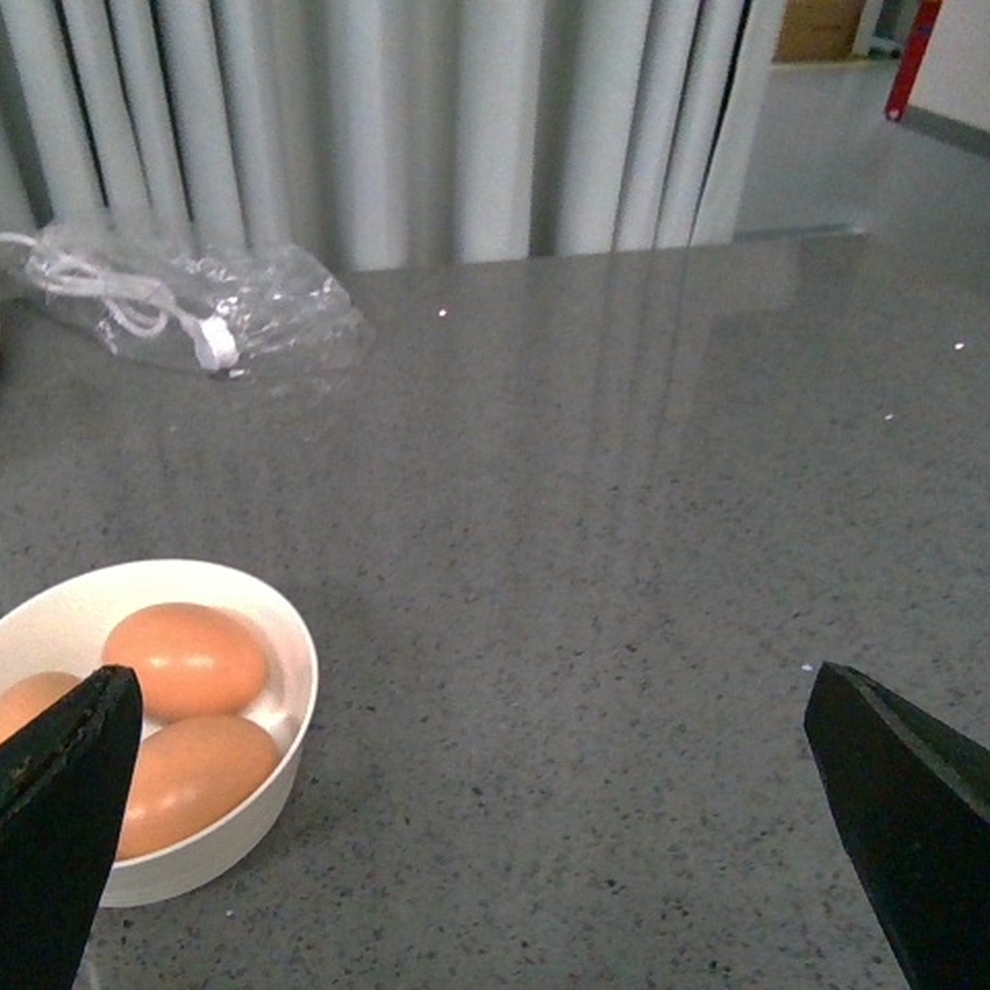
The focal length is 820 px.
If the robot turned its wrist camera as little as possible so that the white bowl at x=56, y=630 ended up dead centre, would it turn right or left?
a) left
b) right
a
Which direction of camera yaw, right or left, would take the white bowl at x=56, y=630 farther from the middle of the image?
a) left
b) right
b
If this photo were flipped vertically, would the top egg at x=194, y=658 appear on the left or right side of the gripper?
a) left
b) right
a
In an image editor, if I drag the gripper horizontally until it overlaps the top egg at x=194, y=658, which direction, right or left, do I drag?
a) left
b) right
a
